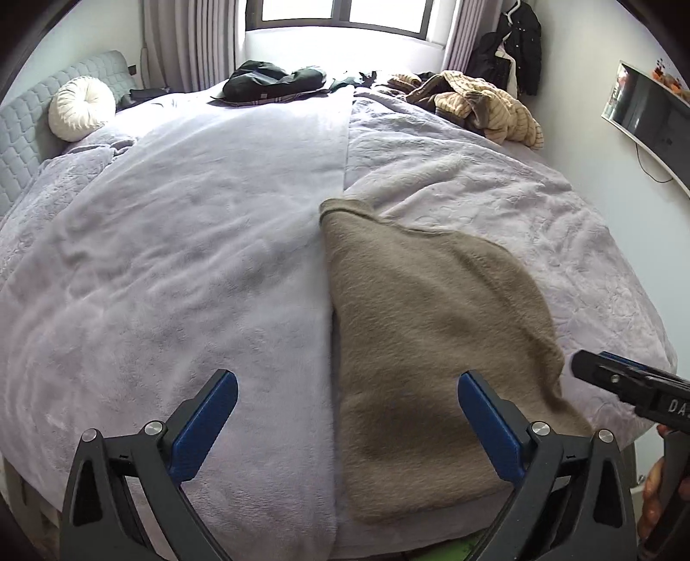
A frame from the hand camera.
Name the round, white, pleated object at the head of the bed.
A round cushion
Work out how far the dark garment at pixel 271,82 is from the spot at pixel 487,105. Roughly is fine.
Approximately 66 cm.
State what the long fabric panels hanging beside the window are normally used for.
They are used to block light and give privacy.
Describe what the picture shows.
A gripper with blue-padded jaws is held over a bed with a pale fuzzy cover, where a brown piece of fabric lies in front and more clothes are piled near the window.
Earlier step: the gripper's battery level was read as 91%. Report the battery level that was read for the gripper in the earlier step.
The gripper's battery level was 91%.
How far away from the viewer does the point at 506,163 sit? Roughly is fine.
Approximately 49 cm.
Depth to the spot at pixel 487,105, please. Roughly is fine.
Approximately 54 cm.
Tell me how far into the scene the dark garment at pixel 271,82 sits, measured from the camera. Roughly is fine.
Approximately 62 cm.
